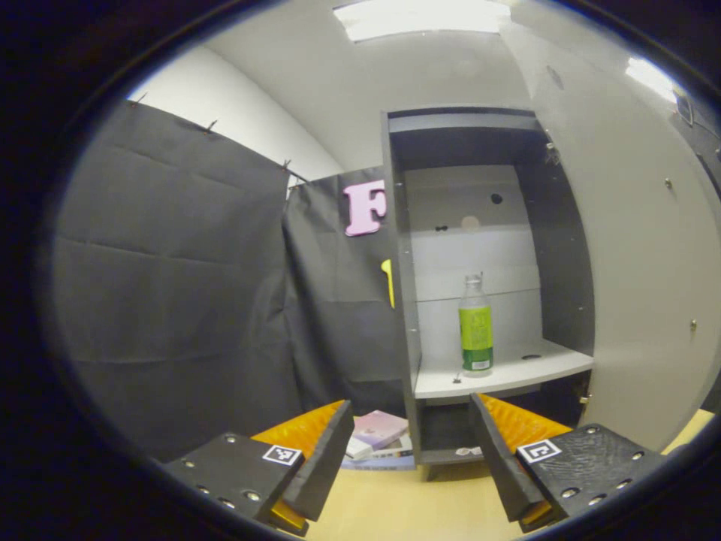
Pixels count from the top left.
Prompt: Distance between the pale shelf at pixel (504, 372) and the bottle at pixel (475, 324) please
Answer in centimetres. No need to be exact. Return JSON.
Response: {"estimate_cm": 13}

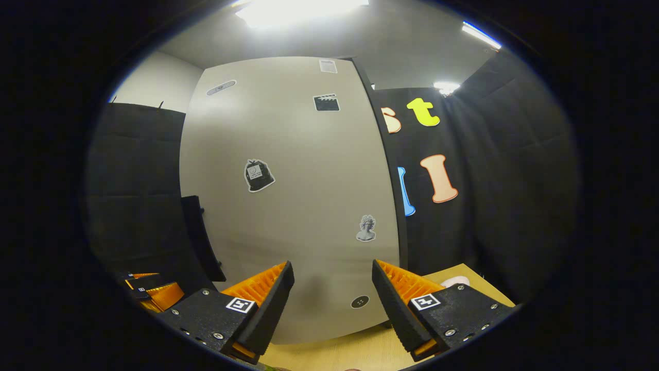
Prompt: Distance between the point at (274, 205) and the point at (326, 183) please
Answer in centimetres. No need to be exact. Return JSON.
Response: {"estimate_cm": 8}

